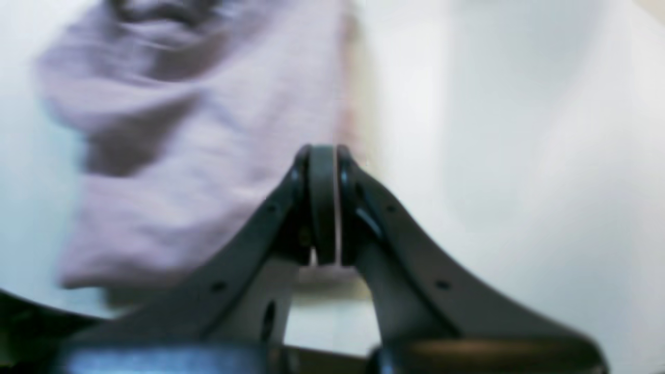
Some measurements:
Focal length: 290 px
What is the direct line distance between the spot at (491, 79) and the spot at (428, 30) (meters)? 0.065 metres
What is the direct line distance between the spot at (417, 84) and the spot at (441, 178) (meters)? 0.077 metres
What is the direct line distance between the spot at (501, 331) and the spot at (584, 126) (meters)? 0.262 metres
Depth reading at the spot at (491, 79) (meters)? 0.230 metres
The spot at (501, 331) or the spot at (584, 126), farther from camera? The spot at (584, 126)
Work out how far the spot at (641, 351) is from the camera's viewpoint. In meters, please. 0.207 metres
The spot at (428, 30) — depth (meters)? 0.235 metres
